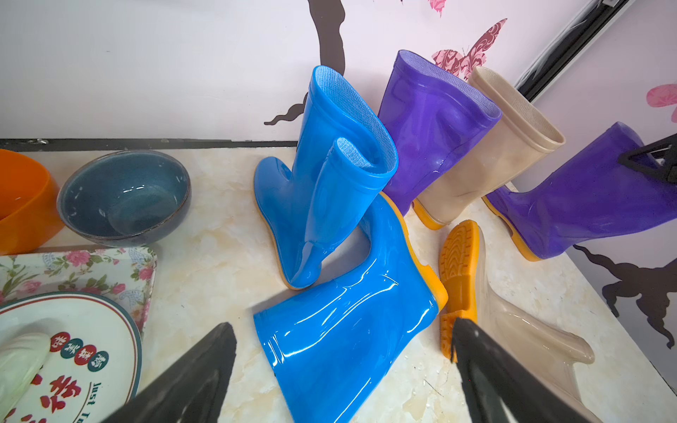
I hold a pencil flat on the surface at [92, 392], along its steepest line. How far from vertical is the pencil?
~88°
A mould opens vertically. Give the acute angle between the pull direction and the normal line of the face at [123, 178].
~58°
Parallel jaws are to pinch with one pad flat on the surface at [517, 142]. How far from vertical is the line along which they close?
~79°
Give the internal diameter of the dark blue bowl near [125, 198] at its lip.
~13 cm
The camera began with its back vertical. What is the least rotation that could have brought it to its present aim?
~54°
